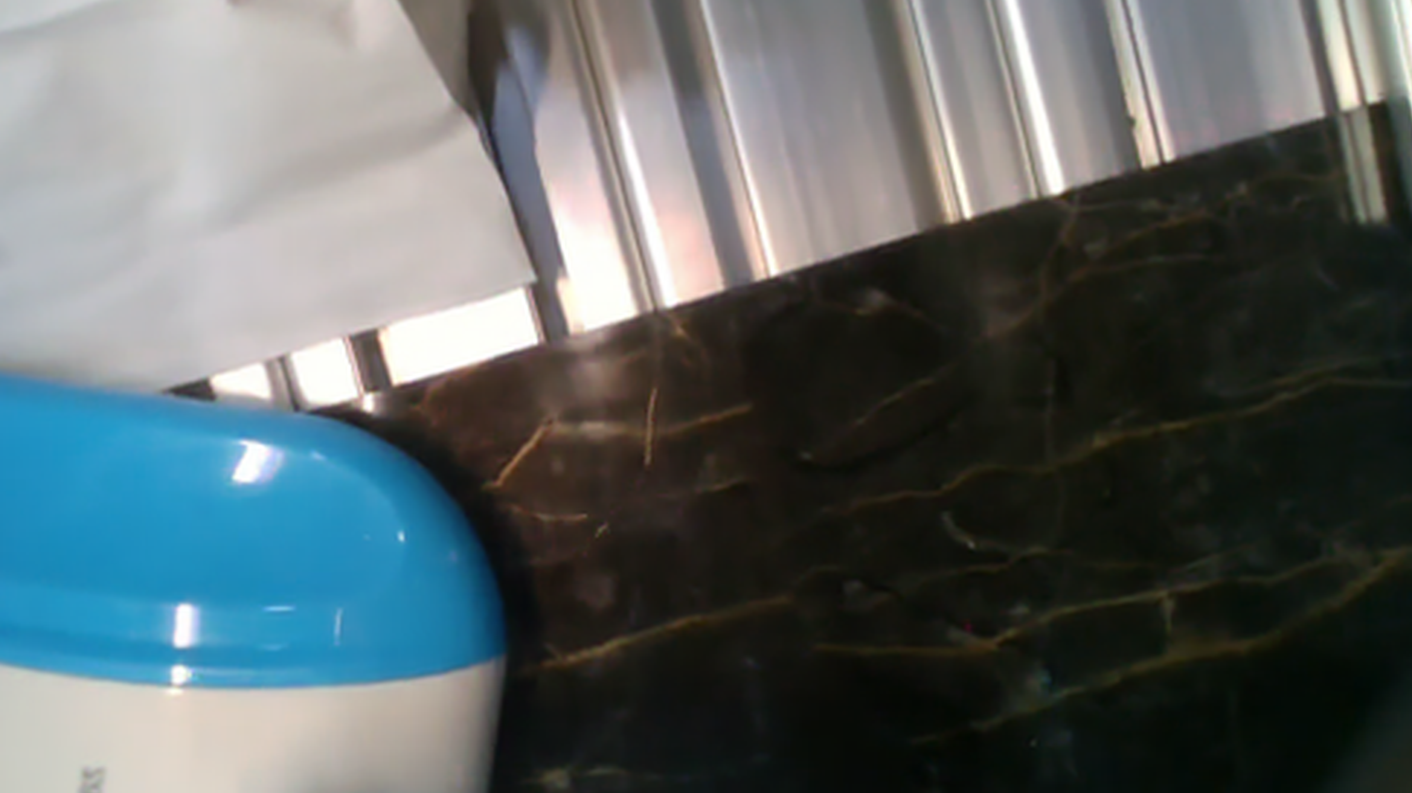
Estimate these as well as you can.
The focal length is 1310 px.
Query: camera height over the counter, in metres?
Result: About 0.271 m
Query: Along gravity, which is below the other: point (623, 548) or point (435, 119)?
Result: Point (623, 548)
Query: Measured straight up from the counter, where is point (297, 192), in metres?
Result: About 0.019 m
